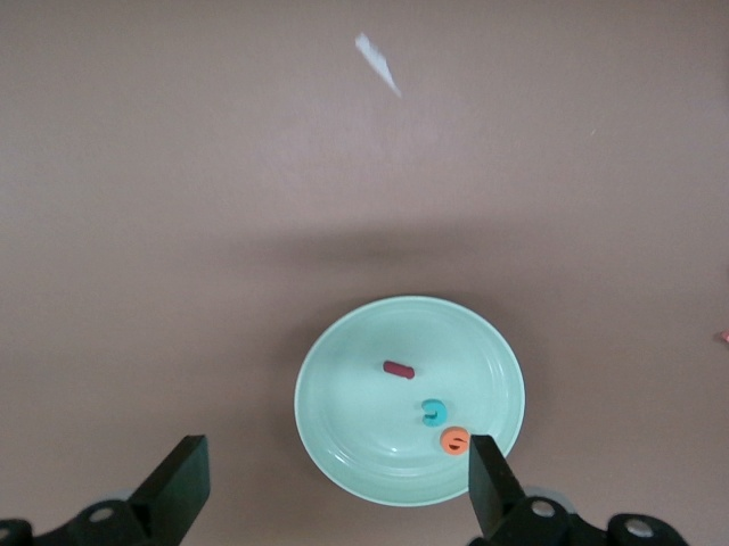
| claw tip to the green plate seen at (343, 375) distance (centimetres) | 23.0 |
